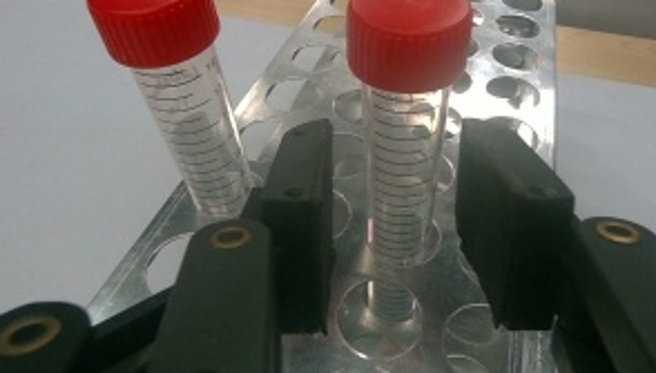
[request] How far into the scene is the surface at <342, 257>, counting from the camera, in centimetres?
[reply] The camera is 10.4 centimetres from the surface at <342, 257>.
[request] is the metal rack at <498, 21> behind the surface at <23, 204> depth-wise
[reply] no
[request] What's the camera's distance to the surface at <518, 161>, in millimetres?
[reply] 82 millimetres or so.
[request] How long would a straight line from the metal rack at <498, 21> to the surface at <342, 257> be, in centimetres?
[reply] 14.4 centimetres or so.
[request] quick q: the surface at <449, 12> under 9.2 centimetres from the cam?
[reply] yes
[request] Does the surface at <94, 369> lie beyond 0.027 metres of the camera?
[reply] yes
